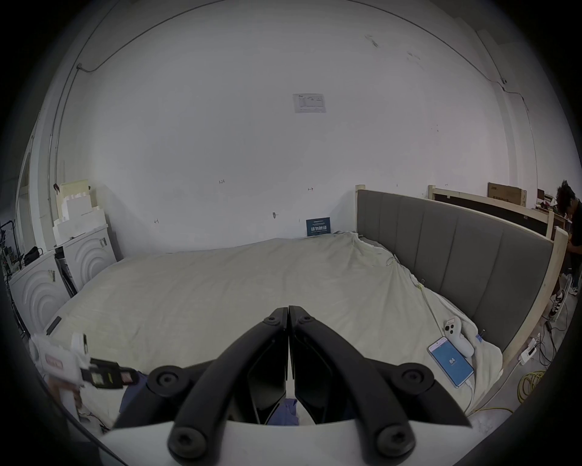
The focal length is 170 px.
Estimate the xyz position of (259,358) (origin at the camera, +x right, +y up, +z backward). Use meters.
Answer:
(-0.013, -0.053, -0.060)

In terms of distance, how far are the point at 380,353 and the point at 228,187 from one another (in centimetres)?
120.9

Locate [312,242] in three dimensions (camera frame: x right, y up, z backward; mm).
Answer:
(137, -58, -1085)

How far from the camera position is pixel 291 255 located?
934 millimetres

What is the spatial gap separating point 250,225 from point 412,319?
3.603 ft

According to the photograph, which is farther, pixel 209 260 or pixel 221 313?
pixel 209 260

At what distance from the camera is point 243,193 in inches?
45.23

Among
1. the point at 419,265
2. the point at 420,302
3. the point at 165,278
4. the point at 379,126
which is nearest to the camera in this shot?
the point at 420,302

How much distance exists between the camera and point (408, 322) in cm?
38.3

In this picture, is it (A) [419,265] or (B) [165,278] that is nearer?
(A) [419,265]

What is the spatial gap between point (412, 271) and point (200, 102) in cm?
164.5

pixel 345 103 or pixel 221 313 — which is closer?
pixel 221 313

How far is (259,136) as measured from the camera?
3.433ft

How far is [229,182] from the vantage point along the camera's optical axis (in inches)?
43.99

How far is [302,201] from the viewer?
1203 millimetres

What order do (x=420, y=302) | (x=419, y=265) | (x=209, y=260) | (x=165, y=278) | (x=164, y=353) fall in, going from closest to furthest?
(x=164, y=353) < (x=420, y=302) < (x=419, y=265) < (x=165, y=278) < (x=209, y=260)

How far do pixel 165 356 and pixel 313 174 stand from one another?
1.248 meters

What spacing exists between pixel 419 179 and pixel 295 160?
1.122 meters

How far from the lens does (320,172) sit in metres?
1.154

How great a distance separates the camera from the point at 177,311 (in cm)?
51.5

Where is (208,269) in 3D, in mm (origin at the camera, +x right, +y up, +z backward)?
(-442, -191, -841)

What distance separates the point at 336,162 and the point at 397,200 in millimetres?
603

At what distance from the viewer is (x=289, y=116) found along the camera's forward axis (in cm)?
101.9
